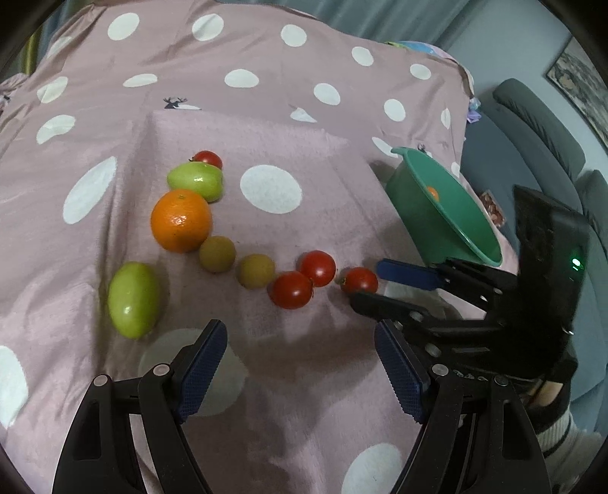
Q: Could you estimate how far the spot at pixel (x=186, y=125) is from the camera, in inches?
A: The depth is 8.1 in.
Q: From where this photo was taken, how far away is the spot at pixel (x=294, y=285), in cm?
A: Close to 16.2 cm.
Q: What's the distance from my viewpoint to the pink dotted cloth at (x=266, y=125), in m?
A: Maybe 0.253 m.
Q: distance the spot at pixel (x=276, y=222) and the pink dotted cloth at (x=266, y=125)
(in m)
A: Approximately 0.137 m.
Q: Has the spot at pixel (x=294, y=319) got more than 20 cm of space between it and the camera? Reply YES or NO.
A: NO.
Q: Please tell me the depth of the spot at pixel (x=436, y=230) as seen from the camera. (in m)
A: Estimated at 0.216 m.
